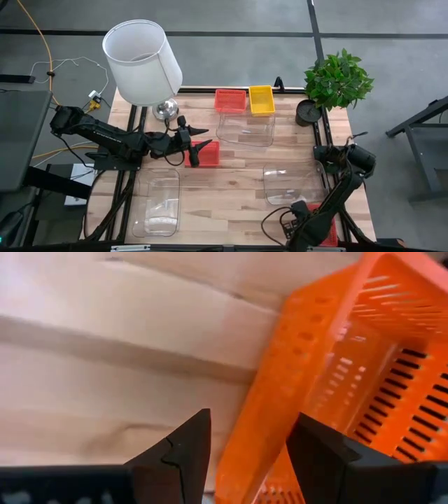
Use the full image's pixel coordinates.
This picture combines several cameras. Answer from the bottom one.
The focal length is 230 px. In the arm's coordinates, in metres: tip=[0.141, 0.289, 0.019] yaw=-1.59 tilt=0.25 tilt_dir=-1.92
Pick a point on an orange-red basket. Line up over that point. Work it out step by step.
Orange-red basket: pixel (364, 385)
Spot straight below the gripper: (232, 383)
Gap right in the image ≈ 0.099 m
Gap up in the image ≈ -0.012 m
Image right, in the arm's axes = (cos(yaw), sin(yaw)) = (cos(-1.59), sin(-1.59)) = (-0.019, -1.000)
Image up, in the arm's axes = (-sin(yaw), cos(yaw)) = (1.000, -0.019)
Move = gap right × image right + gap up × image up = 0.099 × (-0.019, -1.000) + (-0.012) × (1.000, -0.019) = (-0.014, -0.099) m
Target = tip + move = (0.141, 0.289) + (-0.014, -0.099) = (0.127, 0.190) m
Length of the move = √((-0.014)² + (-0.099)²) = 0.100 m
Lined up before the move (within 0.02 m)? 0.100 ≥ 0.02, so no
